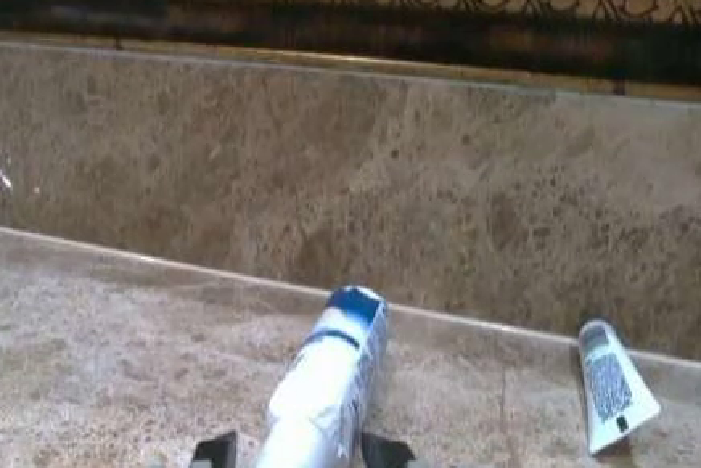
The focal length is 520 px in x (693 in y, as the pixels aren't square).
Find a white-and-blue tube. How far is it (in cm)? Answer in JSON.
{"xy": [322, 393], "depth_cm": 22.8}
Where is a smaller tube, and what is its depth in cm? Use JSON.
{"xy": [613, 383], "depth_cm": 26.9}
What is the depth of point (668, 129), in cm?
29.8
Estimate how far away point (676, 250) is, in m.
0.309
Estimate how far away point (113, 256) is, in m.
0.417
